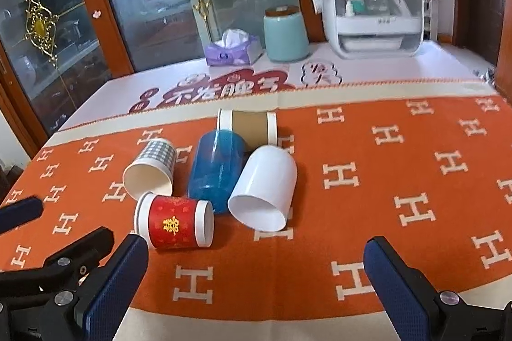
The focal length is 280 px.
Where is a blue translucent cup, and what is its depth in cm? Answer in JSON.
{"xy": [216, 170], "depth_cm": 34.0}
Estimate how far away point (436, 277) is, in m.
0.233
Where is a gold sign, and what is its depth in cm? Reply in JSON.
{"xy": [175, 222], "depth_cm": 29.0}
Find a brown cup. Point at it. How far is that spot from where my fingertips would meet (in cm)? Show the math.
Where the fingertips would meet: pixel (258, 241), depth ≈ 12.9 cm
Brown cup: pixel (249, 124), depth ≈ 40.2 cm
Ahead = object depth − fingertip depth = 40.2 − 12.9 = 27.3 cm
Right of the fingertips ≈ -1.0 cm
Down from the fingertips ≈ -9.4 cm
Total distance = √(ahead² + right² + down²) = √(27.3² + (-1.0)² + (-9.4)²) = 28.9 cm
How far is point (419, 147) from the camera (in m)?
0.379
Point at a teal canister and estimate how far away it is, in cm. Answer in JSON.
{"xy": [284, 33], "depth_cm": 64.4}
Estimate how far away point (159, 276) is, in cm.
30.0
